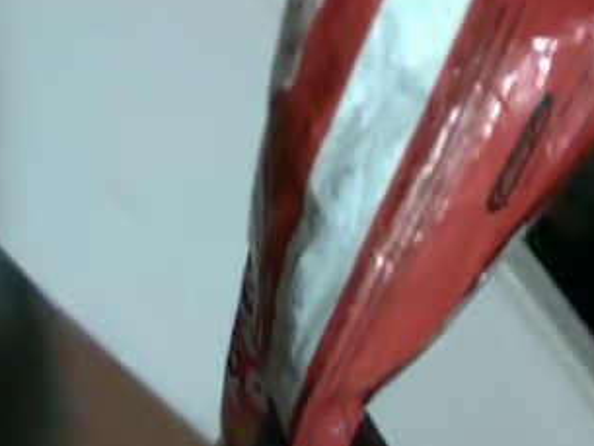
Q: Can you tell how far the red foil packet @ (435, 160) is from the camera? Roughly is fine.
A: About 7 cm.
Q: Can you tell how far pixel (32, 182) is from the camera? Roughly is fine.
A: About 52 cm.
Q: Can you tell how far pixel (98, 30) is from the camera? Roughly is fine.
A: About 46 cm.
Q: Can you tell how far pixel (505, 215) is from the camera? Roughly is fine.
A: About 8 cm.
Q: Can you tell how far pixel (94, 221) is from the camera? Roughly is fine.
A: About 53 cm.
